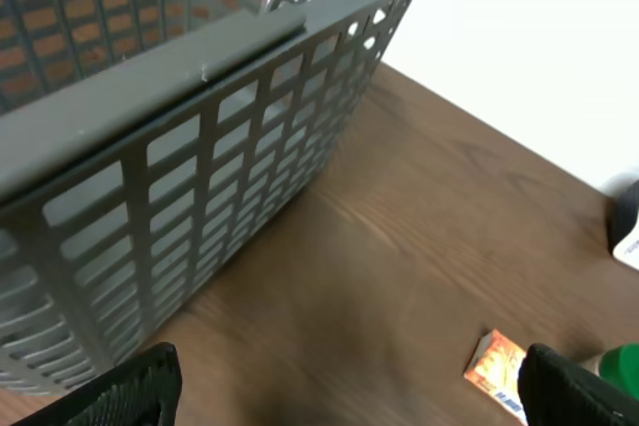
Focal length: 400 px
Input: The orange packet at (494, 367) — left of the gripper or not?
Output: no
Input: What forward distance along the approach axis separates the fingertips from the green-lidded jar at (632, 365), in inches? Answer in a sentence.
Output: Measured along the approach axis, the fingertips are short of the green-lidded jar at (632, 365) by 7.3 inches.
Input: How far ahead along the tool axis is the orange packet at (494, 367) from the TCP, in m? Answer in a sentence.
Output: Ignoring sideways offset, the orange packet at (494, 367) is ahead of the fingertips along the gripper's axis by 0.200 meters.
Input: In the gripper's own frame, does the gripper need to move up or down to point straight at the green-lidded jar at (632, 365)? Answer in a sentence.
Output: For pointing at the green-lidded jar at (632, 365), the required vertical shift in gripper coordinates is down.
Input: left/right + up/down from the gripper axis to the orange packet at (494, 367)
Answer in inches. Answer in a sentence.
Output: The sideways and vertical offset from the gripper's axis to the orange packet at (494, 367) is 5.3 inches to the right and 8.1 inches down.
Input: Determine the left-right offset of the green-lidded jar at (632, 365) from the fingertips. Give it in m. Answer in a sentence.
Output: The off-center distance of the green-lidded jar at (632, 365) from the gripper centerline is 0.245 meters to the right.
